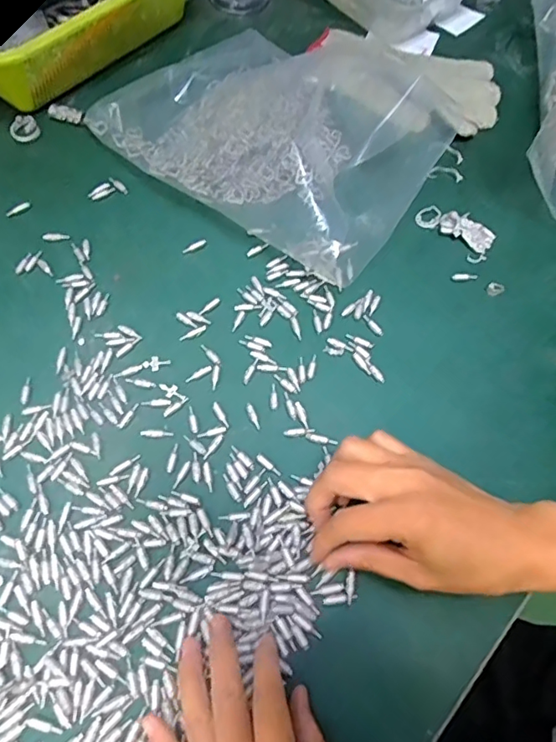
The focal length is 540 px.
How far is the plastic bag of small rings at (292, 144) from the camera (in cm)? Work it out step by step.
Endpoints: (96, 101), (368, 264)
Physical size ≈ 29.0 cm
Size in pixels = sqrt((368 - 96)^2 + (264 - 101)^2) = 317 px
Depth = focal length * physical size / size in pixels = 540 * 29.0 / 317 = 49.4 cm
